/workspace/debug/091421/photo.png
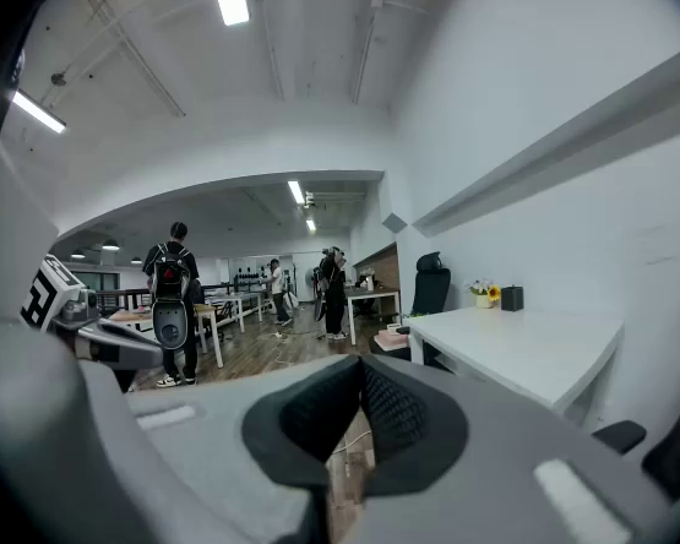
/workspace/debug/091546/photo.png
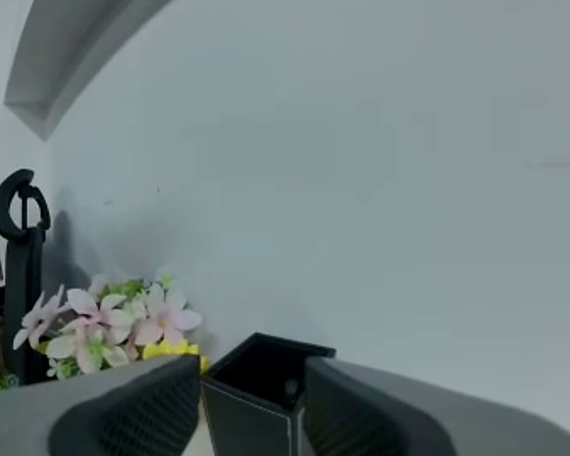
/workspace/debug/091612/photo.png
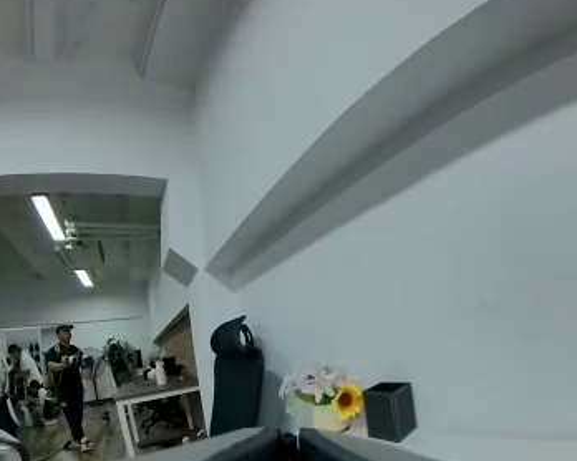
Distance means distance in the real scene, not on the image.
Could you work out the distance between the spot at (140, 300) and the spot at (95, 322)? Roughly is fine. 115 centimeters
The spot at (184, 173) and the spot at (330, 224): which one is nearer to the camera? the spot at (330, 224)
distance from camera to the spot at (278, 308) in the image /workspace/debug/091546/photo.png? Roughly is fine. 25 centimeters
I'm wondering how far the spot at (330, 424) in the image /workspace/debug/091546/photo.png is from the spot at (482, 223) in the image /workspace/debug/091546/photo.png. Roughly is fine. 16 centimeters
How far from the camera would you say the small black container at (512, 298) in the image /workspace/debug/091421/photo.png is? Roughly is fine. 70 centimeters
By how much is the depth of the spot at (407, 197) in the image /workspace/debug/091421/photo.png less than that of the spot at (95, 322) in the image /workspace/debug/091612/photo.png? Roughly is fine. 276 centimeters
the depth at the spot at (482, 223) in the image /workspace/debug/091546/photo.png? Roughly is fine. 16 centimeters
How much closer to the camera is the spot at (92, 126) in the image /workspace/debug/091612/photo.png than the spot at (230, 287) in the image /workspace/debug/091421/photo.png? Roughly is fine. 361 centimeters
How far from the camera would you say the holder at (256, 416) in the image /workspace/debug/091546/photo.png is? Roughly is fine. 16 centimeters
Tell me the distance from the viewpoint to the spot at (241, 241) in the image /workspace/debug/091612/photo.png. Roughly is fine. 112 centimeters
